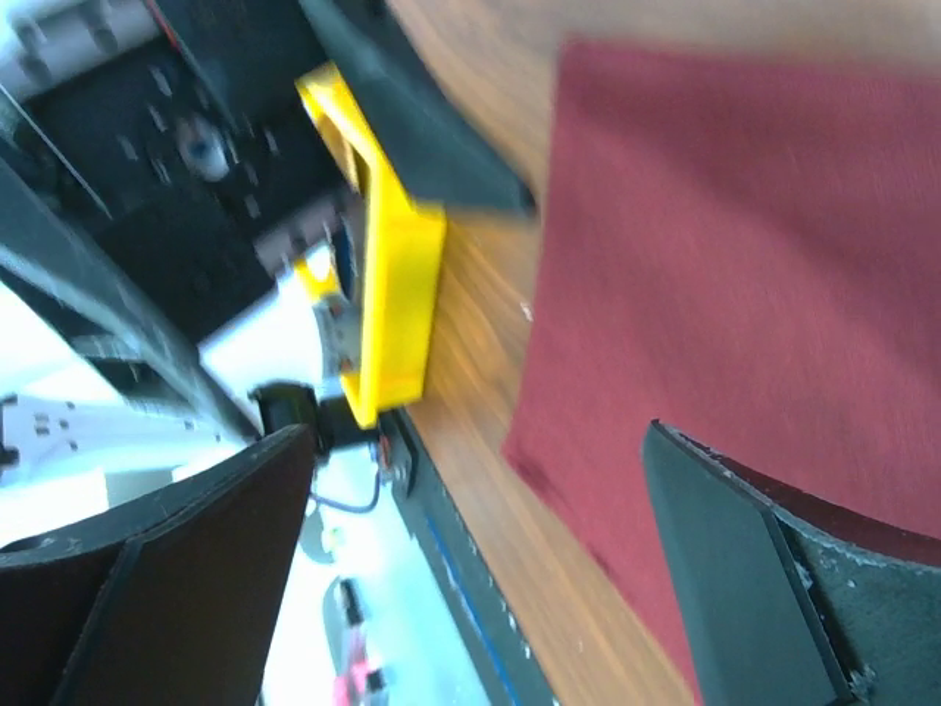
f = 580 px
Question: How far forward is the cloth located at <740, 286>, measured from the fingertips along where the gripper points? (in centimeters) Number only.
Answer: 7.7

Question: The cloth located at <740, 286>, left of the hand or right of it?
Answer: right

